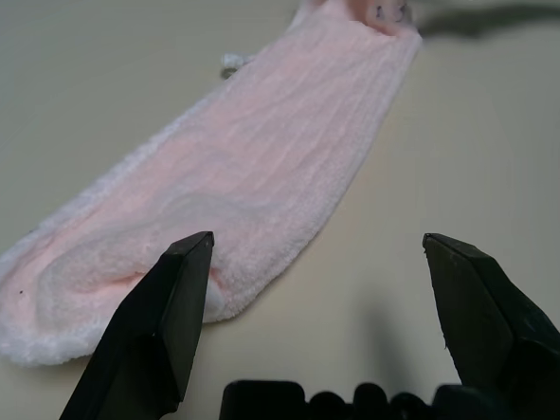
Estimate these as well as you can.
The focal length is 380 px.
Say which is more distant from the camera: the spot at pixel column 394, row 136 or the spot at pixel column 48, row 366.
spot at pixel column 394, row 136
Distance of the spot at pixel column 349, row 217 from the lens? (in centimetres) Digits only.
19.8
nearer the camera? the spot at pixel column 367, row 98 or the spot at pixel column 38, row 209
spot at pixel column 38, row 209
